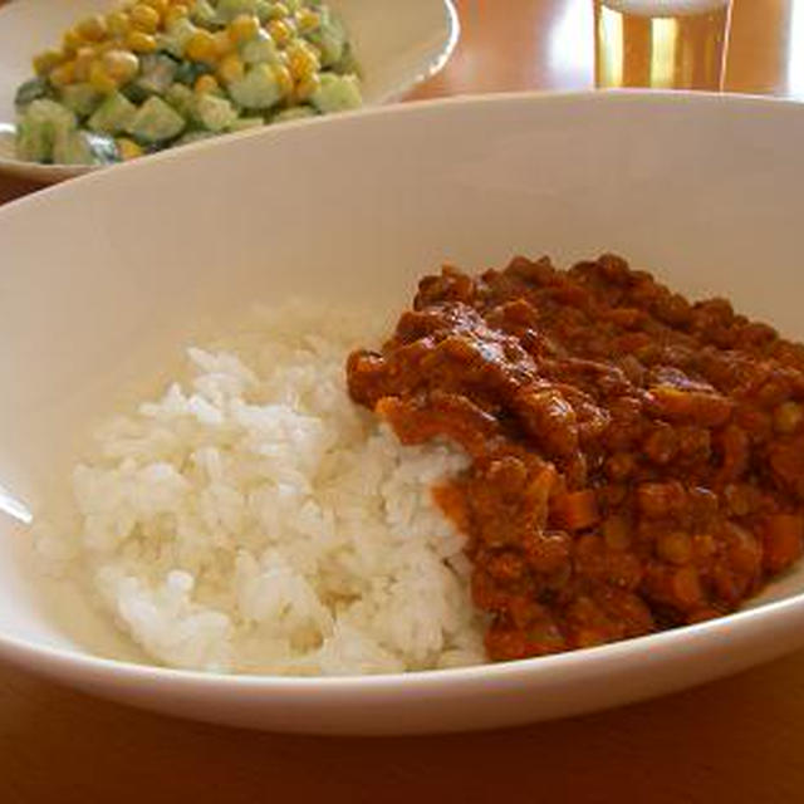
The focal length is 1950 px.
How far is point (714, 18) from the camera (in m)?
0.55
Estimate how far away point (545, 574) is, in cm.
40.9
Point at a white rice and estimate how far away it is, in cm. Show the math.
Pixel: (271, 519)
Edges: (98, 436), (479, 624)
Span in pixels = √((479 − 98)² + (624 − 436)²) = 425 px
Physical span ≈ 9.5 cm
Distance = focal length × physical span / span in pixels = 1950 × 9.5 / 425 = 43.6 cm
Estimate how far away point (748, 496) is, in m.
0.42
